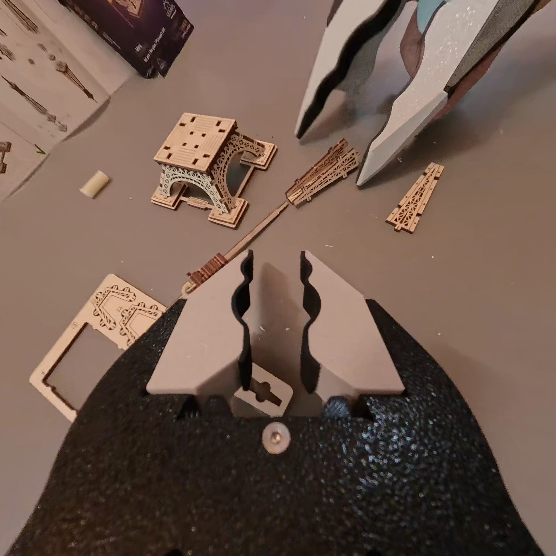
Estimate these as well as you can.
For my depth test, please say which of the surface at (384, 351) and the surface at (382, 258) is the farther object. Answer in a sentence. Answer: The surface at (382, 258), it's more distant.
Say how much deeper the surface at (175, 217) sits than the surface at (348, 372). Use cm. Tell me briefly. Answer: by 12.7cm
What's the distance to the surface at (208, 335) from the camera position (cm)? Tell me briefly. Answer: 7.9cm or so.
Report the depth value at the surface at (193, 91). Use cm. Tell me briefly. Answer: Approximately 24.2cm.
